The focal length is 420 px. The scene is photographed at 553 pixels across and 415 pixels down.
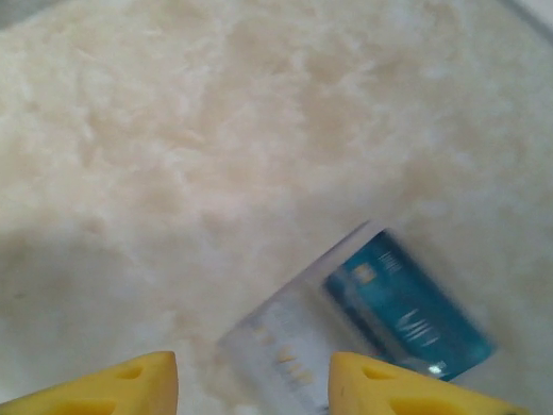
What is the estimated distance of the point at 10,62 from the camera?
1.143 ft

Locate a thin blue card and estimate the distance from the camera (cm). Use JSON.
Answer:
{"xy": [405, 317], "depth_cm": 24.5}

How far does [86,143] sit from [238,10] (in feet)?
0.635

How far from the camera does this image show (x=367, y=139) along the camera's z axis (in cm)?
35.7

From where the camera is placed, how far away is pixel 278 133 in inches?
13.79

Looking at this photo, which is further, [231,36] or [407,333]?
[231,36]

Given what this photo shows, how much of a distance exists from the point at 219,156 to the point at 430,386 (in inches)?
11.05

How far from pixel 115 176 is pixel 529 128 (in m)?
0.357

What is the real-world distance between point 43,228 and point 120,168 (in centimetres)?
7.2

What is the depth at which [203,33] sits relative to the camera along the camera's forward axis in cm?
38.4

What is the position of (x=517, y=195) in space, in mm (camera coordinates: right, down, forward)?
(197, -10, 353)

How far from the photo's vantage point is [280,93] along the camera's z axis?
1.203ft

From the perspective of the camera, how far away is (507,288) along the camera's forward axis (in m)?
0.320

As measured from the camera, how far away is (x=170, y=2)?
0.395 meters

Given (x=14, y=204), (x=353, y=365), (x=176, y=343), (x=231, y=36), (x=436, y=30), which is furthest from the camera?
(x=436, y=30)

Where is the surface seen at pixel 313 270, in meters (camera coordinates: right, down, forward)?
(0.024, 0.042, 0.277)

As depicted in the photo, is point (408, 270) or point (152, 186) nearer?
point (408, 270)

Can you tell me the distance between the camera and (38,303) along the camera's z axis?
27.6 centimetres
